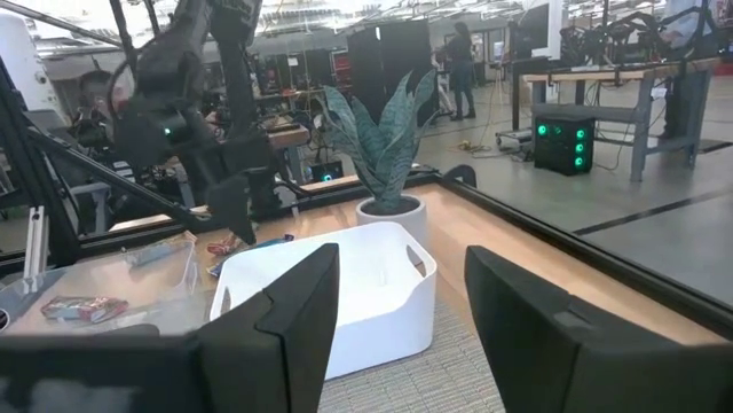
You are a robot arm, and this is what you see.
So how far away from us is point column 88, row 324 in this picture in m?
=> Its depth is about 0.455 m.
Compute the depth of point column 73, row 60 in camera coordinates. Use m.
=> 3.189 m, roughly.
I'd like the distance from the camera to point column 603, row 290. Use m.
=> I'd estimate 0.392 m.
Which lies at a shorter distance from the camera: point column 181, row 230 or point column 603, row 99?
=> Point column 181, row 230 is in front.
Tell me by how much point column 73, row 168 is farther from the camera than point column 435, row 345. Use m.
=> Roughly 0.332 m.
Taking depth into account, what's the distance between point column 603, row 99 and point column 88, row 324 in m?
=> ~4.418 m
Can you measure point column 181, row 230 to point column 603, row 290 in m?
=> It comes to 0.719 m.
